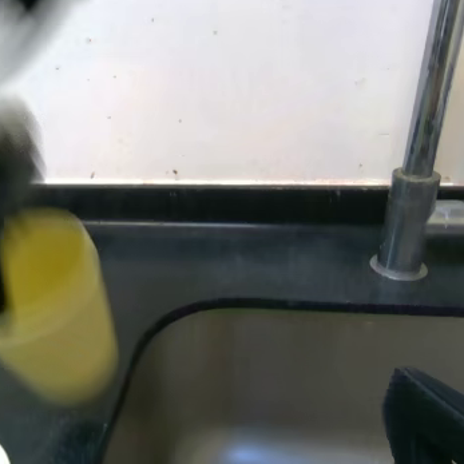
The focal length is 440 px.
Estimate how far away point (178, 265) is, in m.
0.429
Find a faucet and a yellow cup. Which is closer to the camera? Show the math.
Faucet: at (411, 183), depth ≈ 35.3 cm
Yellow cup: at (52, 310), depth ≈ 22.6 cm
Comparison: 22.6 < 35.3
Answer: yellow cup
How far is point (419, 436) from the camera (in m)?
0.086
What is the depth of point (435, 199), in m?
0.362
